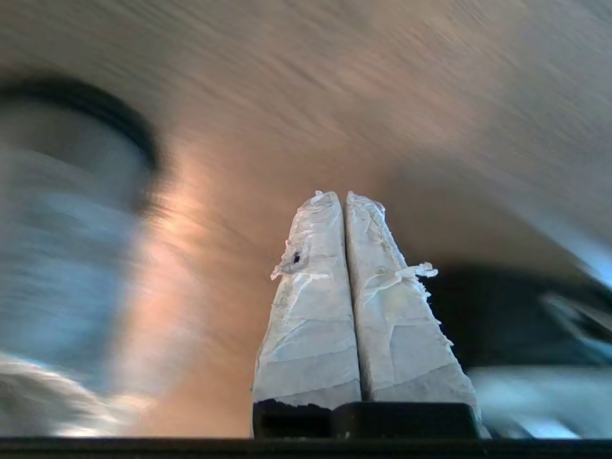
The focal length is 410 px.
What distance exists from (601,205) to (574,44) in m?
0.283

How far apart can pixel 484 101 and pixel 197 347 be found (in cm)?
59.6

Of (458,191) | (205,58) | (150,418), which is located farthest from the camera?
(150,418)

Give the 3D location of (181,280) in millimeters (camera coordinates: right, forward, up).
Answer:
(-192, 634, -79)

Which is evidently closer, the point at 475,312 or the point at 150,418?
the point at 475,312

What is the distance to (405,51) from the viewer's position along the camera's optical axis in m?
0.462

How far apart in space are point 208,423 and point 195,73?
2.405 ft

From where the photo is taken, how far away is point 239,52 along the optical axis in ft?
1.468

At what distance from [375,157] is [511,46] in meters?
0.198

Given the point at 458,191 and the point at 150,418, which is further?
the point at 150,418

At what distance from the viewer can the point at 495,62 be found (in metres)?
0.481

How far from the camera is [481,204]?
61.3 centimetres

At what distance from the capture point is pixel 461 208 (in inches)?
24.13

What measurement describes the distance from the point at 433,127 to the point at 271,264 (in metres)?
0.302

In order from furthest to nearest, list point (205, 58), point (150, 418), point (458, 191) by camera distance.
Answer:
point (150, 418) > point (458, 191) > point (205, 58)

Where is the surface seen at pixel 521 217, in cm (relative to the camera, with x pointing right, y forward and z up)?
(33.5, 63.9, 1.8)

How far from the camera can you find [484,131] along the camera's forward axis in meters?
0.538

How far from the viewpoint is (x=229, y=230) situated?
1.928ft

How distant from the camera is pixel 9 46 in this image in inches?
16.63

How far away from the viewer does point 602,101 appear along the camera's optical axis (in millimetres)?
531

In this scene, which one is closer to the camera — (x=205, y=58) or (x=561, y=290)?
(x=205, y=58)

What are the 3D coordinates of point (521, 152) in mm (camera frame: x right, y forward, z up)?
(296, 565, 106)

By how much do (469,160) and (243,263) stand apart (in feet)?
1.166
